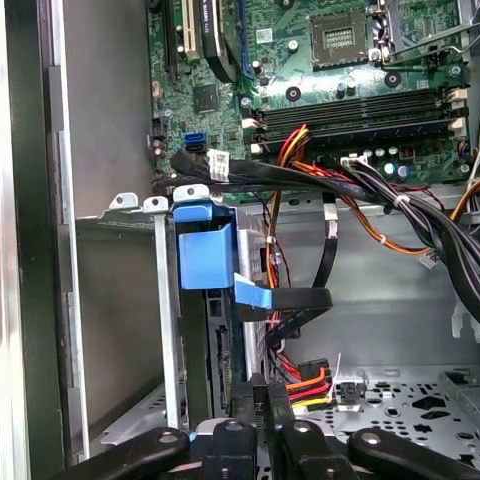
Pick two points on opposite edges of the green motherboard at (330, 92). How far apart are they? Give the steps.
Physical size ≈ 23.6 cm
Endpoints: (152, 92), (464, 92)
Size in the image = 464 − 152 = 312 px
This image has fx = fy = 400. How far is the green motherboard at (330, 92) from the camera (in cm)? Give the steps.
Distance from the camera = focal length × physical size / size in the image = 400 × 23.6 / 312 = 30.3 cm
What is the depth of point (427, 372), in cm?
30.4
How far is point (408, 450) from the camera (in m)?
0.096
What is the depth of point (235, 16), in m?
0.292
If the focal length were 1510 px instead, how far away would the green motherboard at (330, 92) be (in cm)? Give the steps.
Distance from the camera = focal length × physical size / size in the image = 1510 × 23.6 / 312 = 114.2 cm
